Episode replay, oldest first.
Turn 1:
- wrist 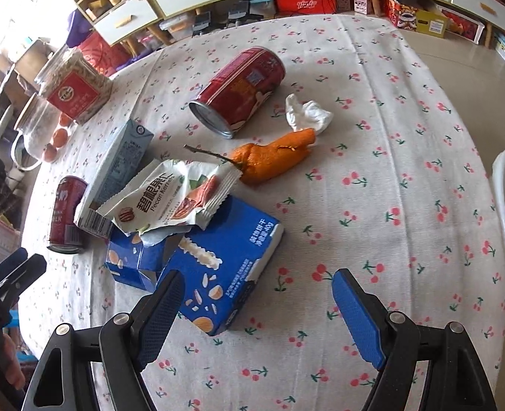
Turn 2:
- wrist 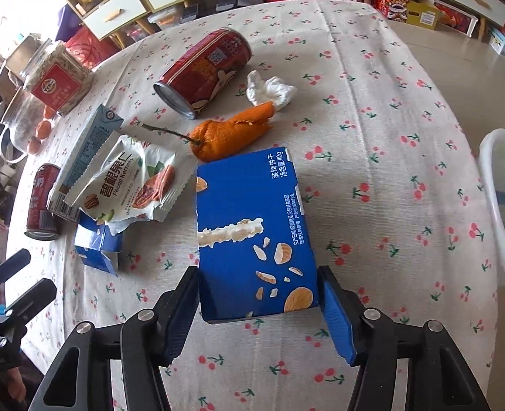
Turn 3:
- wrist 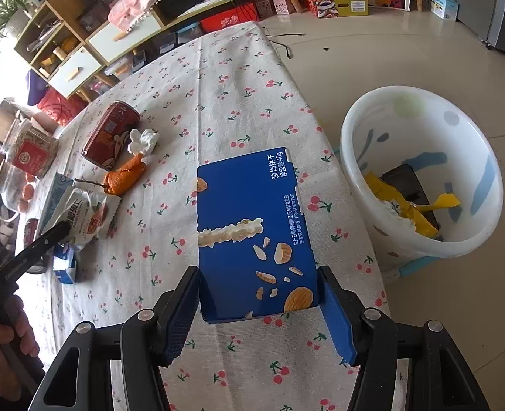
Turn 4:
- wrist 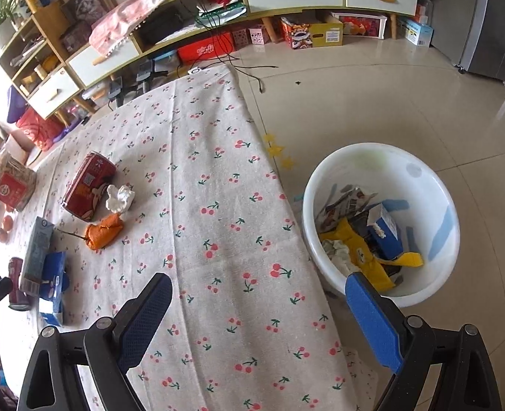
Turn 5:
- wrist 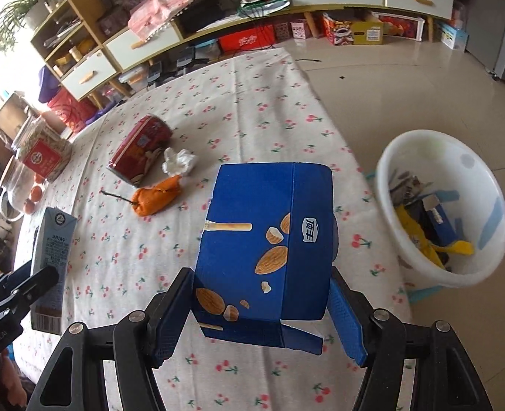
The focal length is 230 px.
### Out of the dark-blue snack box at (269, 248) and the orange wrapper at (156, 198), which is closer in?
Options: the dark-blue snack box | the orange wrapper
the dark-blue snack box

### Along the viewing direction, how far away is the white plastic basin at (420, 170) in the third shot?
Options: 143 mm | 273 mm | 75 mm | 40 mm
273 mm

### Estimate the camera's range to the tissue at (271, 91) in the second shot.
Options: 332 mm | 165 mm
165 mm

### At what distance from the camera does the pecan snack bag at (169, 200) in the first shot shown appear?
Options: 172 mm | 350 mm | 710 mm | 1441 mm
172 mm

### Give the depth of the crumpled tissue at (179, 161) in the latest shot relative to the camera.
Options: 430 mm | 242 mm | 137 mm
242 mm

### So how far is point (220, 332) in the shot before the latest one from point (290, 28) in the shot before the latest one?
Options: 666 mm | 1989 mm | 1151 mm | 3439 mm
1151 mm

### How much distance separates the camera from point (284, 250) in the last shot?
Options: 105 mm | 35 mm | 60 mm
105 mm

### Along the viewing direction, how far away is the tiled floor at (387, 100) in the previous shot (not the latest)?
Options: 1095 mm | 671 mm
671 mm

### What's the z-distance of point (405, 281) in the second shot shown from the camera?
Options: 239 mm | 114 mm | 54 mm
114 mm

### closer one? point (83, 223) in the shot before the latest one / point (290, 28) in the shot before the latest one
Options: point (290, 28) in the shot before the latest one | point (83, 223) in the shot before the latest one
point (83, 223) in the shot before the latest one

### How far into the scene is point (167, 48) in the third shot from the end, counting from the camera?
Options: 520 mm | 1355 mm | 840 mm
840 mm

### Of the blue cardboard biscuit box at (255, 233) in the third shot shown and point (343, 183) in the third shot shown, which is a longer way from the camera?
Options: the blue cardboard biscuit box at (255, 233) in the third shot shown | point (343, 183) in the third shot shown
point (343, 183) in the third shot shown

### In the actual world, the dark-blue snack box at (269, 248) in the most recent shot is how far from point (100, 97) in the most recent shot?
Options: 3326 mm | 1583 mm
1583 mm

